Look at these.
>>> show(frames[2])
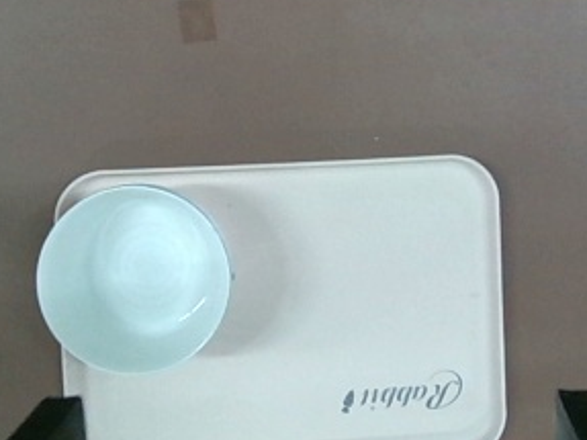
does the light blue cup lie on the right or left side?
left
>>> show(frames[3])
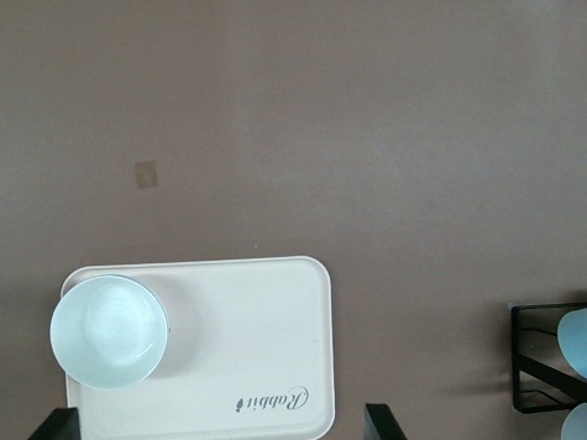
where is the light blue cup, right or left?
left
